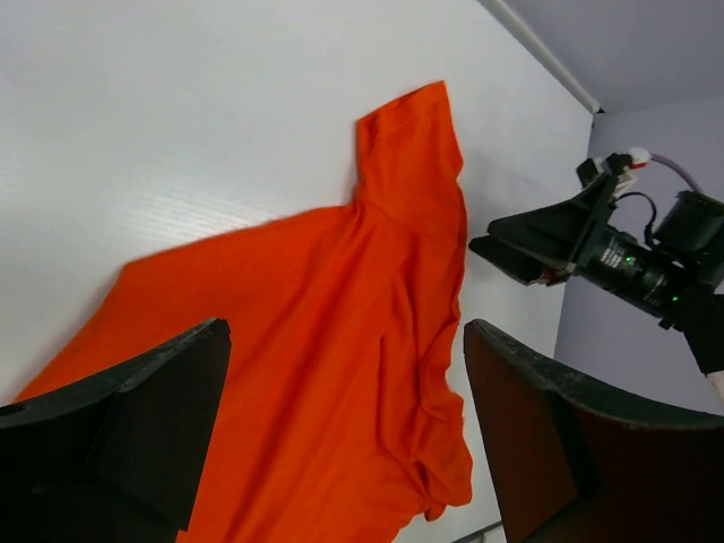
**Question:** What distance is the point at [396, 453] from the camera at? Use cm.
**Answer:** 48.8 centimeters

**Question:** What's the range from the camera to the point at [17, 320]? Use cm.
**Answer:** 26.8 centimeters

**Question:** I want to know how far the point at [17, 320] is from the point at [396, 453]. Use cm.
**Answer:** 37.1 centimeters

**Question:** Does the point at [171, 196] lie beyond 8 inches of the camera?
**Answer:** Yep

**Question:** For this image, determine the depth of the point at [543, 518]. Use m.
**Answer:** 0.087 meters

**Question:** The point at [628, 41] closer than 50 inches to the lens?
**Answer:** Yep

